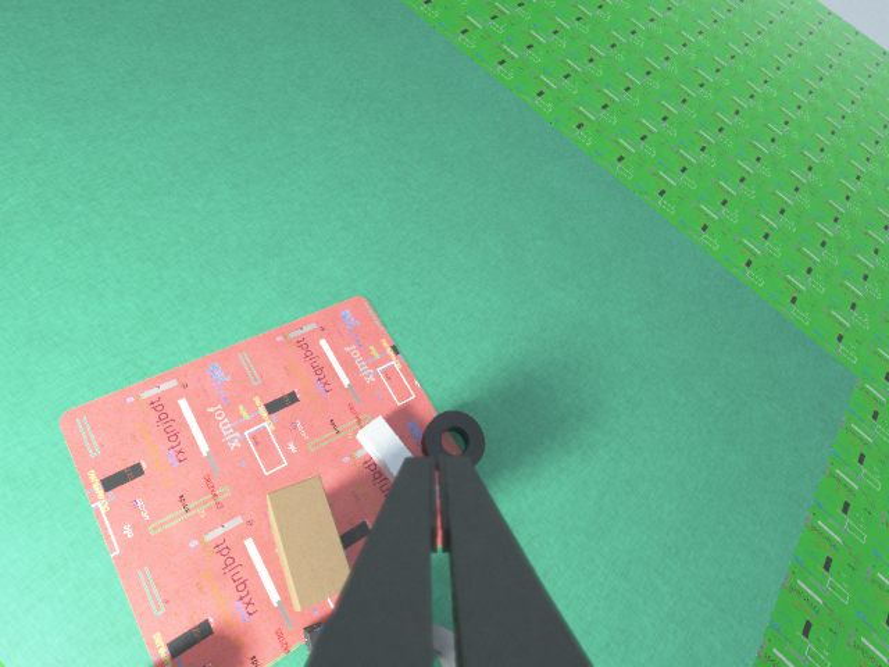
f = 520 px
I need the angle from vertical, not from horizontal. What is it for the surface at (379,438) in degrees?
90
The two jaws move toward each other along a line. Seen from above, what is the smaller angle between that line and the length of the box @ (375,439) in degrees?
49
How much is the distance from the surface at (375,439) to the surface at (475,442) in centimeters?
11
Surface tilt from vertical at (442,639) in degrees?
89
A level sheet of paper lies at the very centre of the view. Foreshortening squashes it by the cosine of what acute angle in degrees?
32
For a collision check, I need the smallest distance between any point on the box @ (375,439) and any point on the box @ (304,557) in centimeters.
8
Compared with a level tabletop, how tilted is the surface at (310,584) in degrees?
0
